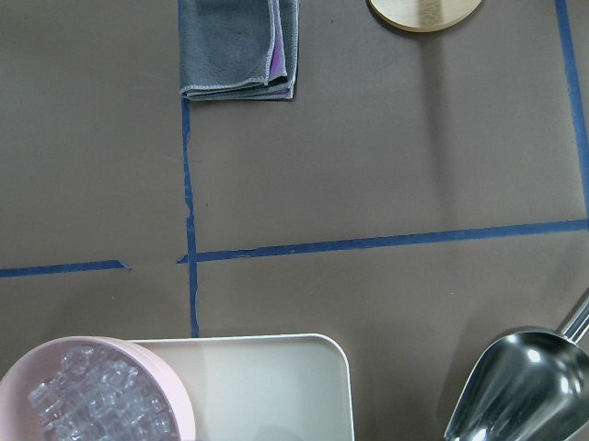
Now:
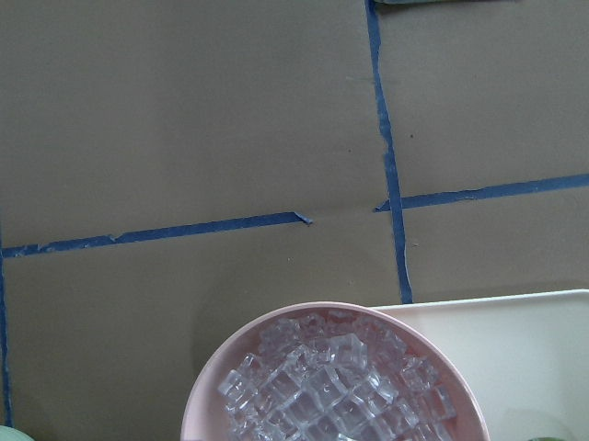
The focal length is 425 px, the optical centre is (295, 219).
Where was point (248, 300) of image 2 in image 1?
[81, 329]
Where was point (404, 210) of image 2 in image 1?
[198, 263]
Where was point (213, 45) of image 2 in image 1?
[70, 125]
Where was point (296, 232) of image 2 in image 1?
[119, 276]
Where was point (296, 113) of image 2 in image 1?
[126, 182]
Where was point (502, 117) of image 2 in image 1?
[273, 193]
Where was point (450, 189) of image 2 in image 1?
[232, 248]
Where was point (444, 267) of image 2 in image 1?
[224, 310]
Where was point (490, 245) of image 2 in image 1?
[258, 294]
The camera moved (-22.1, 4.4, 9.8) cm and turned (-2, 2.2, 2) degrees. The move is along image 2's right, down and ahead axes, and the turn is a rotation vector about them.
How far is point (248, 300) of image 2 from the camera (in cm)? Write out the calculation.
Same point in image 1: (81, 329)
Lens distortion: small
With the camera's turn undone = (81, 329) rotated by (2, -2.2, -2) degrees = (66, 323)
Parallax in x = 66 - 248 = -182 px
Pixels from centre = 66 - 295 = -229 px
Depth = (focal length * move right - pixels from centre * move ahead) / parallax = (425 * (-22.1) - (-229) * 9.8) / (-182) = (-9392.5 - (-2244.2)) / (-182) = -7148.3 / (-182) = 39.3 cm
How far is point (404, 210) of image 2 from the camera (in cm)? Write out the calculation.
Same point in image 1: (198, 263)
Lens distortion: small
With the camera's turn undone = (198, 263) rotated by (2, -2.2, -2) degrees = (182, 252)
Parallax in x = 182 - 404 = -222 px
Pixels from centre = 182 - 295 = -113 px
Depth = (focal length * move right - pixels from centre * move ahead) / parallax = (425 * (-22.1) - (-113) * 9.8) / (-222) = (-9392.5 - (-1107.4)) / (-222) = -8285.1 / (-222) = 37.3 cm
